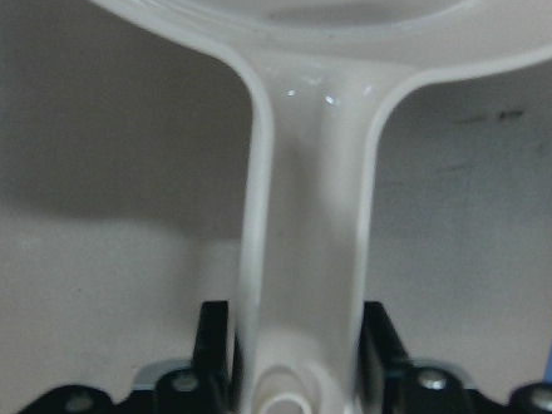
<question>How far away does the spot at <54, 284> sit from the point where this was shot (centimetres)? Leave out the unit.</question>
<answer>21.0</answer>
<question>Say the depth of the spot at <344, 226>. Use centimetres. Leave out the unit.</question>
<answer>15.3</answer>
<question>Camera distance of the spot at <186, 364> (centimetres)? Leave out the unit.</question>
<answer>11.5</answer>
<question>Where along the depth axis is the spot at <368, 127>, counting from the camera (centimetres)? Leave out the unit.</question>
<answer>15.6</answer>
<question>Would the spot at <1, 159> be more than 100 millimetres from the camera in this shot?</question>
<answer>Yes</answer>
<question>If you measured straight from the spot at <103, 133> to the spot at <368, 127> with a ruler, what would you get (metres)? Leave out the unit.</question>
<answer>0.094</answer>
